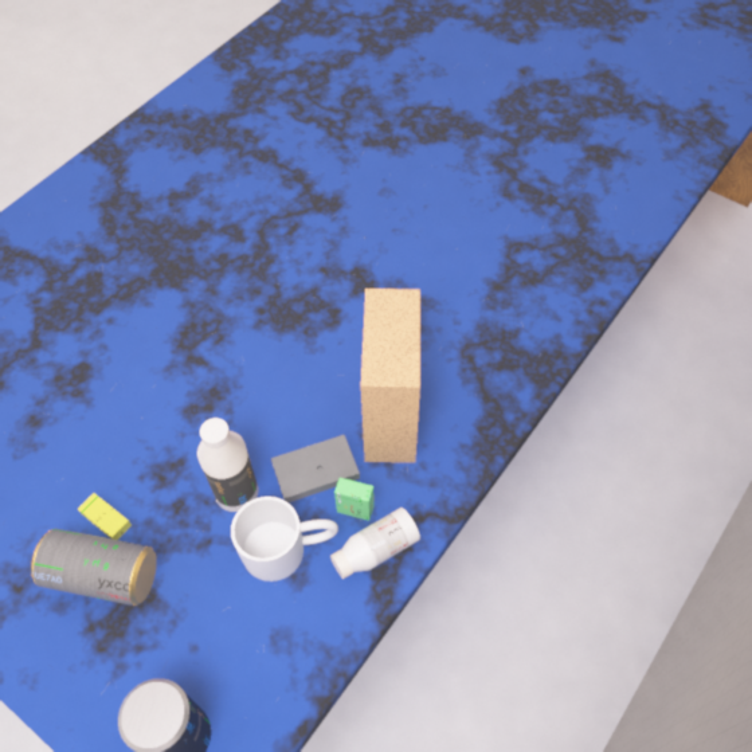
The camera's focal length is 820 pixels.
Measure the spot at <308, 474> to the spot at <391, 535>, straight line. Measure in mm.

137 mm

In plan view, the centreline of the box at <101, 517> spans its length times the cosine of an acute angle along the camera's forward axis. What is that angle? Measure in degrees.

52°

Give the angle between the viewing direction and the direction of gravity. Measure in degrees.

33°

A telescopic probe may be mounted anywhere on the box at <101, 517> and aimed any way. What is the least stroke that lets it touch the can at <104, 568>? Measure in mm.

12 mm

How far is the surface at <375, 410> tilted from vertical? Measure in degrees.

0°

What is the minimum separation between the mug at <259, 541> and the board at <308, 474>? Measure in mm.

25 mm

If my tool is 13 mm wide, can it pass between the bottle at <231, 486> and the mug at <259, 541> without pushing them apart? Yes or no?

Yes

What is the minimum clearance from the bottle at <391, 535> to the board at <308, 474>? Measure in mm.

69 mm

